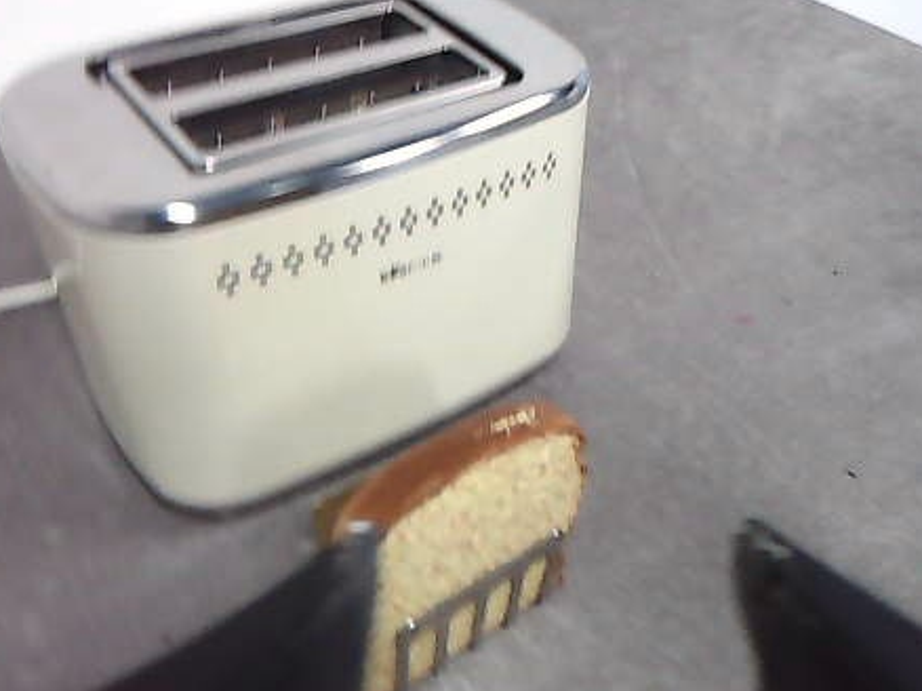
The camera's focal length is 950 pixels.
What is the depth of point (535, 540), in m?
0.392
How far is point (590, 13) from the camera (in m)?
0.942
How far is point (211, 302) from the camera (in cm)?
37.5
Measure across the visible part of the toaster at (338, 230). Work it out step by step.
Real size ≈ 21.6 cm
Opposite edges: (261, 19), (412, 430)
Size in the image = √((412 − 261)² + (430 − 19)²) = 438 px
